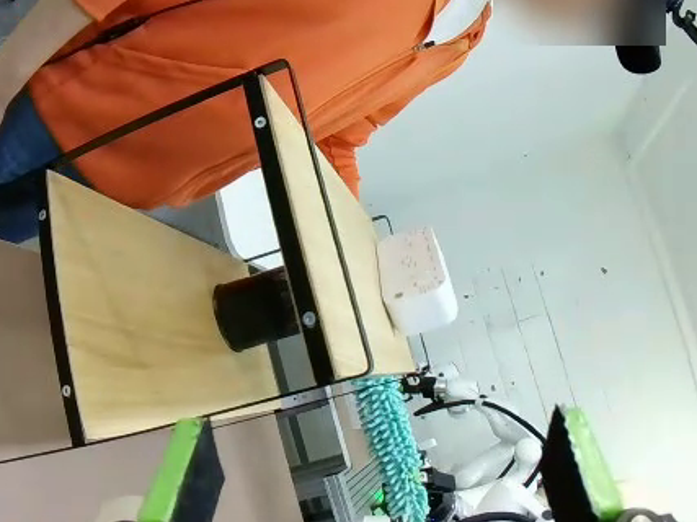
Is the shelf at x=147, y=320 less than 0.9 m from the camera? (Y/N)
Y
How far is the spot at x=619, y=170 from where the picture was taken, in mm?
About 3696 mm.
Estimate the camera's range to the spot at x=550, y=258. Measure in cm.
Looks like 372 cm.
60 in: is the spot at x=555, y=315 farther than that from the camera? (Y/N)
Y
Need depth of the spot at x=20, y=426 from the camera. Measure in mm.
Somewhere near 489 mm.
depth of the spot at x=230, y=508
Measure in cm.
Somewhere near 85 cm.
